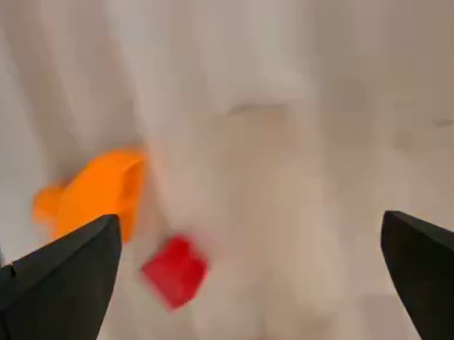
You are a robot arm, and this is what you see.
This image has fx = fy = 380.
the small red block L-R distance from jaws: left 0.039 m
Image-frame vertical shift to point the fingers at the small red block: down
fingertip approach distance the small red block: 0.089 m
